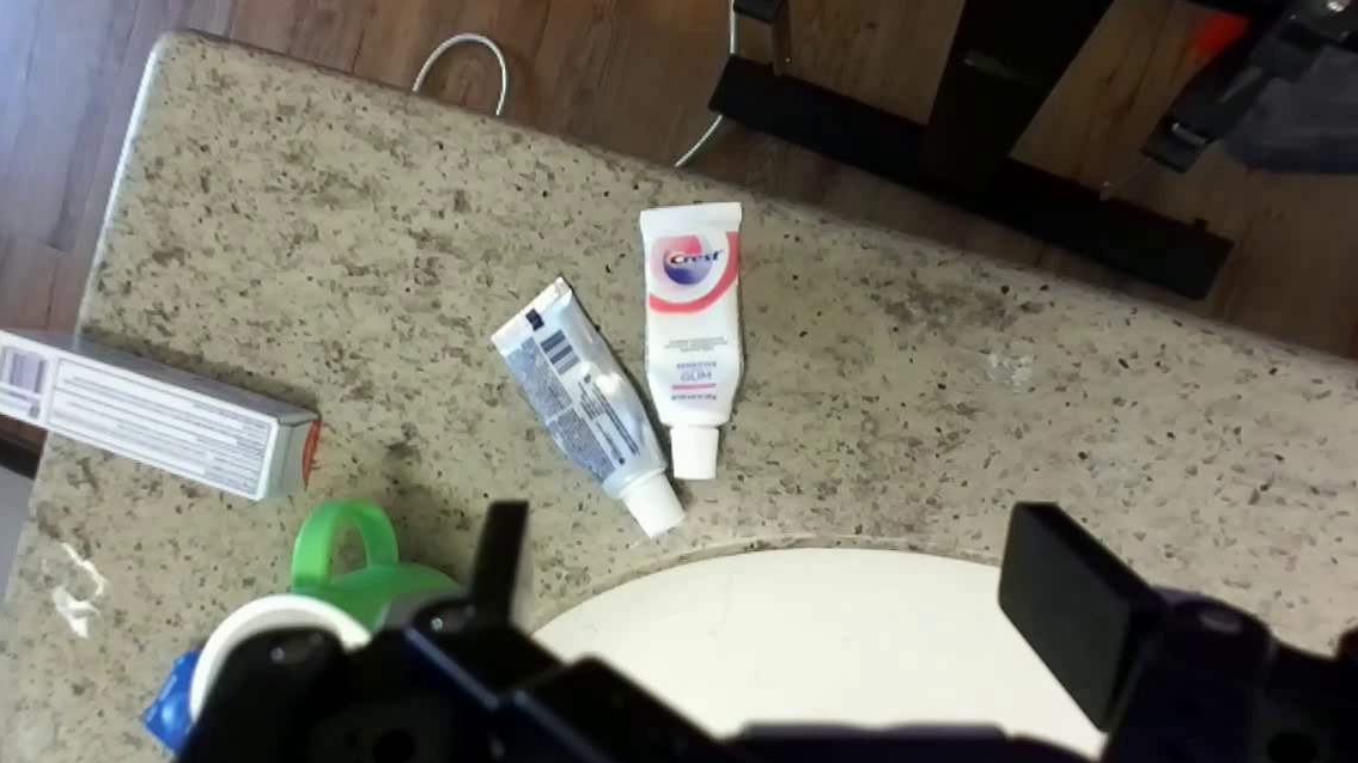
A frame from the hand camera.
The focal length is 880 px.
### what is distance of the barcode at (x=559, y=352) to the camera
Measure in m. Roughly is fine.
0.33 metres.

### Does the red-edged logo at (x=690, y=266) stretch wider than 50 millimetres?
No.

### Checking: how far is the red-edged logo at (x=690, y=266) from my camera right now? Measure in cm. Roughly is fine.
32 centimetres.

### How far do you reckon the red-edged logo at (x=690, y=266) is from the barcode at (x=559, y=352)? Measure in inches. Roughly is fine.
2 inches.

